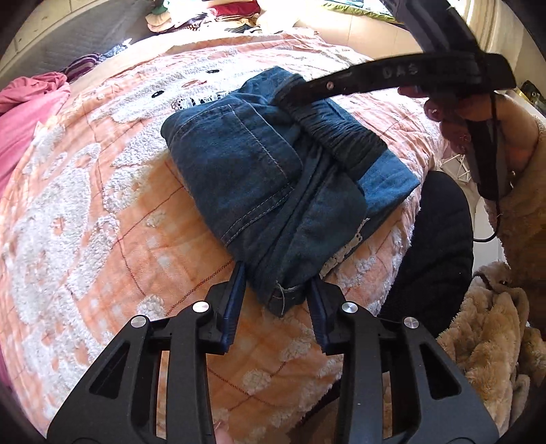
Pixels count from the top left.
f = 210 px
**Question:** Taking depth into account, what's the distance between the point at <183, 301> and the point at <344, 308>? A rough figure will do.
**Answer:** The distance is about 4 inches.

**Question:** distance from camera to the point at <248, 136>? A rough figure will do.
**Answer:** The depth is 5 inches.

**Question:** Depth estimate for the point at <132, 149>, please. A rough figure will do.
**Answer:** The camera is 8 inches from the point at <132, 149>.

